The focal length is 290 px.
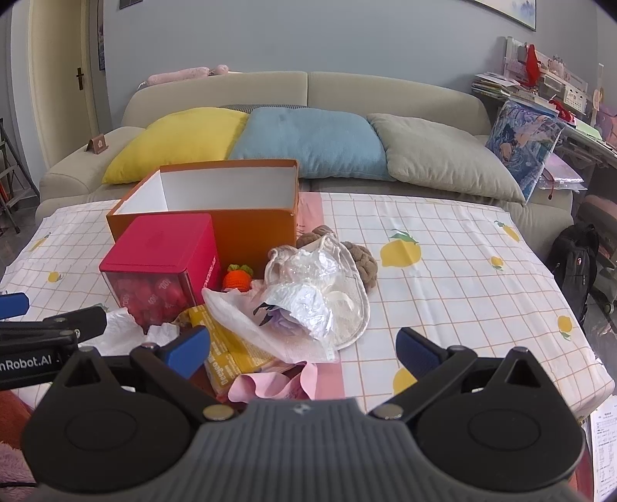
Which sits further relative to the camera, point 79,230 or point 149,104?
point 149,104

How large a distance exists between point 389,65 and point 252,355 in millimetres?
1526

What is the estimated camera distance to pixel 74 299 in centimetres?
37.3

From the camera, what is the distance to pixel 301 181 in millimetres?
733

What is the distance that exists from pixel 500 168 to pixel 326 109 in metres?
0.800

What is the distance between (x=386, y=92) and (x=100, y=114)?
2.712 metres

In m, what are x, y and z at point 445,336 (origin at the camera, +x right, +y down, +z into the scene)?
(0.188, 0.101, 0.346)

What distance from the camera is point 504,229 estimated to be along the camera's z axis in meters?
0.582

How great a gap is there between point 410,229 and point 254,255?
12.80 inches

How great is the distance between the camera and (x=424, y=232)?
1.775ft

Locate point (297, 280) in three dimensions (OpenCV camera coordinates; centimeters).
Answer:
(-0.8, 2.1, 30.1)

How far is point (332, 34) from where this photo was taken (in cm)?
111.1

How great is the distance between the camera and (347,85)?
1143 mm

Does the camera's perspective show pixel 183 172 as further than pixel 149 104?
No

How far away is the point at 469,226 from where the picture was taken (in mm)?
570

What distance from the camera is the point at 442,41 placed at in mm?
1073

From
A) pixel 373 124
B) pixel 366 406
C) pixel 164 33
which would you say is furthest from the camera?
pixel 164 33

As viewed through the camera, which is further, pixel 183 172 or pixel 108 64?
pixel 108 64

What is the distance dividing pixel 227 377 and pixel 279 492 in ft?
0.739

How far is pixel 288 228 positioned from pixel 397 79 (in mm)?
1244

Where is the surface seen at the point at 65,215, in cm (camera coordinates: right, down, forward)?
(-66.5, -12.6, 59.1)

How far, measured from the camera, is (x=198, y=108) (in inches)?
35.07

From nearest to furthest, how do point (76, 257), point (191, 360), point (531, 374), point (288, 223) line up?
point (531, 374) → point (191, 360) → point (288, 223) → point (76, 257)
